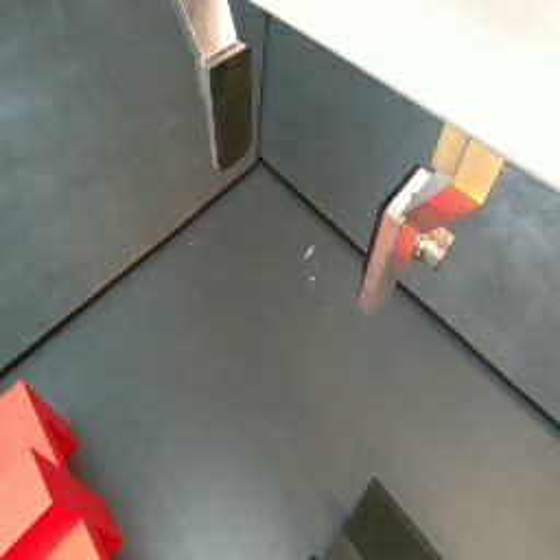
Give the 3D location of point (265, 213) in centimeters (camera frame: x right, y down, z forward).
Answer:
(-0.9, -6.1, 40.7)

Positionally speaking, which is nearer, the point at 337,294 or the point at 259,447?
the point at 259,447

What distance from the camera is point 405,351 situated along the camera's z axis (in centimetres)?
32.4

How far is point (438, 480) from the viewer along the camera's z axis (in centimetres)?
27.1

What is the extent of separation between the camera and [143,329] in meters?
0.334

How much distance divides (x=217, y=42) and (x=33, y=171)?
27.3cm

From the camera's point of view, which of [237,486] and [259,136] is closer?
[237,486]

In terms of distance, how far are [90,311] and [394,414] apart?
300 mm

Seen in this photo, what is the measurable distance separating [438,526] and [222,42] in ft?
0.926

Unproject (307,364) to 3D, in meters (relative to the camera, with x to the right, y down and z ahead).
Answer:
(0.031, 0.057, 0.318)

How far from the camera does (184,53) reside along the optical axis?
37.8 centimetres

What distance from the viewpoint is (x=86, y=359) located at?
31.9 centimetres

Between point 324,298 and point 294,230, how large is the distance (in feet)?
0.252

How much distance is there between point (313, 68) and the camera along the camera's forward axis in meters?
0.340

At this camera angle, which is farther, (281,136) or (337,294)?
(281,136)

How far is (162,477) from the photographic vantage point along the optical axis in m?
0.272

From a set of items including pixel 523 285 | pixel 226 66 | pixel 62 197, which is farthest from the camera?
pixel 62 197

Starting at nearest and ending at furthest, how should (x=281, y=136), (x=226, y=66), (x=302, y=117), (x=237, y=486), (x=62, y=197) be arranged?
(x=226, y=66) → (x=237, y=486) → (x=62, y=197) → (x=302, y=117) → (x=281, y=136)

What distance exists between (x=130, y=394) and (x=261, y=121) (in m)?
0.277

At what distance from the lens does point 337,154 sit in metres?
0.364

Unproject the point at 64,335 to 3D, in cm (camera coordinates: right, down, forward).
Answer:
(-20.3, 3.9, 33.0)

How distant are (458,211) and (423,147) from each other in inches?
9.15

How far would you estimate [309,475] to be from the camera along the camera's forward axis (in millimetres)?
273
